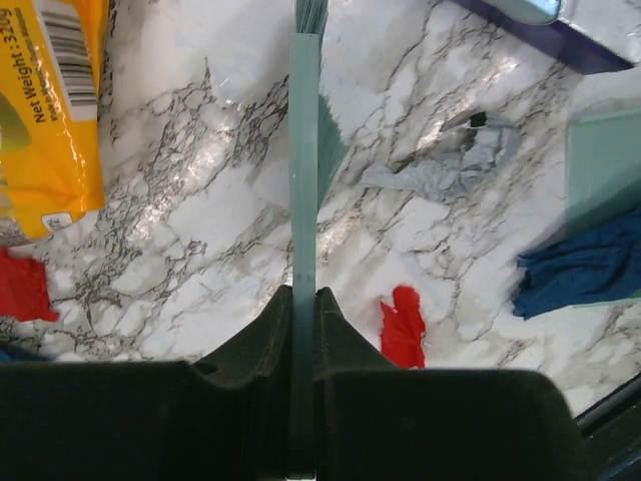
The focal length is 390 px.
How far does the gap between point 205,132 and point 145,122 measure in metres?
0.034

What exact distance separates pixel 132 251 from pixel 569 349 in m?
0.349

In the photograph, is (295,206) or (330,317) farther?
(295,206)

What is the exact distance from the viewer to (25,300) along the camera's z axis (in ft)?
0.816

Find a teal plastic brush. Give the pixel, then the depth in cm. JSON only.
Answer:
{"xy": [303, 150], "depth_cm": 14.1}

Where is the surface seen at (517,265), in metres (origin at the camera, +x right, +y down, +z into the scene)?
(0.144, 0.015, 0.290)

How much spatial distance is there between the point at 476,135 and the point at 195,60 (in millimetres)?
175

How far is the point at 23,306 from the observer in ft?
0.819

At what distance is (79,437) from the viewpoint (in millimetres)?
31

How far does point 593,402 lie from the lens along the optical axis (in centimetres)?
35.4

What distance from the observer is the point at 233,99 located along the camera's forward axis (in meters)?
0.226

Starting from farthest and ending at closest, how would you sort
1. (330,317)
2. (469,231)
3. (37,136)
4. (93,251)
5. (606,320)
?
(606,320)
(469,231)
(93,251)
(37,136)
(330,317)

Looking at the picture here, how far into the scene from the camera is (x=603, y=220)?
0.930 feet

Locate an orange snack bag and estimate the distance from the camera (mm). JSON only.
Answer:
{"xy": [50, 110], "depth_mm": 161}

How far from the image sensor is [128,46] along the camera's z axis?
0.210 metres

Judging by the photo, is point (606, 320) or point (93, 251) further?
point (606, 320)

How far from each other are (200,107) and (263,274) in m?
0.112

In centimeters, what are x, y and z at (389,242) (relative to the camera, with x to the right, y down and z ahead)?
(4.5, -0.2, 27.1)

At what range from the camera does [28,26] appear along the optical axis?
153mm
